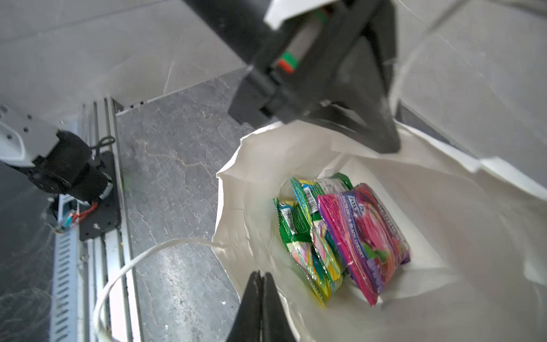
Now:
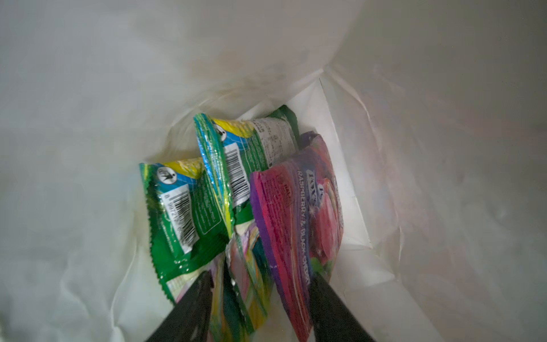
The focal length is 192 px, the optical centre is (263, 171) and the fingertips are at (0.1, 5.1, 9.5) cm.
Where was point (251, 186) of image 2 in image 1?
[318, 204]
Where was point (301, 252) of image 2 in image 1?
[353, 236]
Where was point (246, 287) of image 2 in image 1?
[324, 254]
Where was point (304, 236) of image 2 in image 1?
[353, 228]
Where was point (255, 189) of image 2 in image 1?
[319, 203]
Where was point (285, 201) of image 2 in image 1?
[336, 208]
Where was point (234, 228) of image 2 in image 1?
[312, 223]
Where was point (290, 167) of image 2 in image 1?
[336, 194]
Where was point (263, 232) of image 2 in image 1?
[327, 223]
